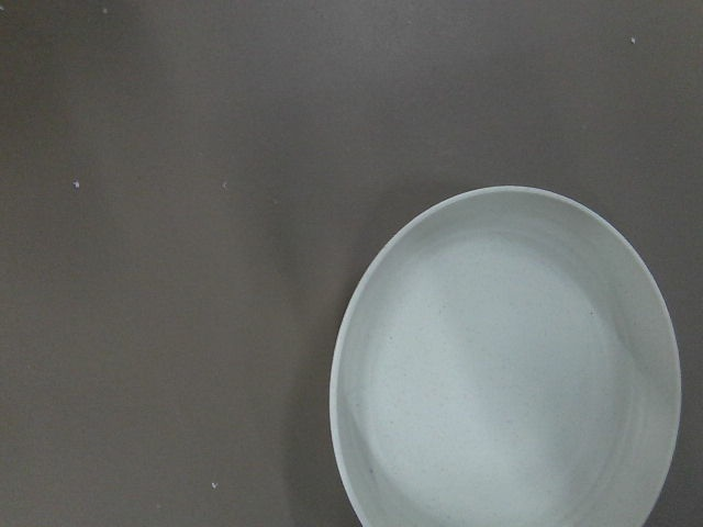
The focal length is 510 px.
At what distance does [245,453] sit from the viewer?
0.744 feet

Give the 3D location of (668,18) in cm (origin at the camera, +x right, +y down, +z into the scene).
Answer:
(20.6, -16.2, 33.0)

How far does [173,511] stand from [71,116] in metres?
0.171

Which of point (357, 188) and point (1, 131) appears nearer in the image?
point (1, 131)

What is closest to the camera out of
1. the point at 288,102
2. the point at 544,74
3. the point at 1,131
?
the point at 1,131

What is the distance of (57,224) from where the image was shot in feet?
0.684

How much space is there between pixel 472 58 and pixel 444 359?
0.163 m

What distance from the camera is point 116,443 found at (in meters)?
0.210

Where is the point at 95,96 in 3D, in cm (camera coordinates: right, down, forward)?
(-10.9, -7.2, 21.6)

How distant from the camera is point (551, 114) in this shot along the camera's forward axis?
294 millimetres

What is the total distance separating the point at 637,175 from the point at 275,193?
0.224 metres

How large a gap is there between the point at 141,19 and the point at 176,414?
173 millimetres

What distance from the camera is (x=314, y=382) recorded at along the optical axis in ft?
0.784

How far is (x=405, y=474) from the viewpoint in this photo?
0.249 meters

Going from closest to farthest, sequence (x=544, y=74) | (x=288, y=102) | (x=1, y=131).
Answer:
(x=1, y=131)
(x=288, y=102)
(x=544, y=74)

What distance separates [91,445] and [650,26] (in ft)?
1.282

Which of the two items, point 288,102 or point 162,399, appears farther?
point 288,102

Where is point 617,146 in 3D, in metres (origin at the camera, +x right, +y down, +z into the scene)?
(0.161, -0.073, 0.309)

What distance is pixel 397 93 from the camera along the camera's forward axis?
0.861ft

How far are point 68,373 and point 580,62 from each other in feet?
1.034

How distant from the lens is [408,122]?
26.4cm

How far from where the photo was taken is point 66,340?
8.14 inches

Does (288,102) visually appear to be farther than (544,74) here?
No
